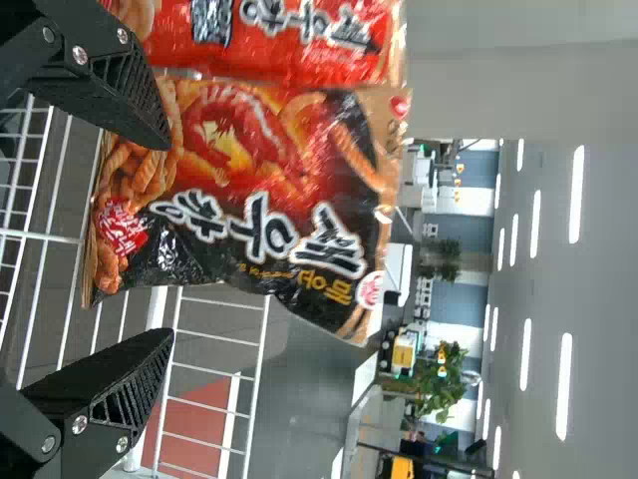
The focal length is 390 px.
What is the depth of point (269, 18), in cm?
26.7
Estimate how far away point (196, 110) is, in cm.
24.4
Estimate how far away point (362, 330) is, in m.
0.249
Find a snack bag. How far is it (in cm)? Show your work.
Pixel: (269, 199)
Edges: (99, 177), (390, 218)
Size in the image = √((390 − 99)² + (218 − 177)²) = 294 px
Physical size ≈ 18.9 cm
Distance from the camera = focal length × physical size / size in the image = 390 × 18.9 / 294 = 25.1 cm
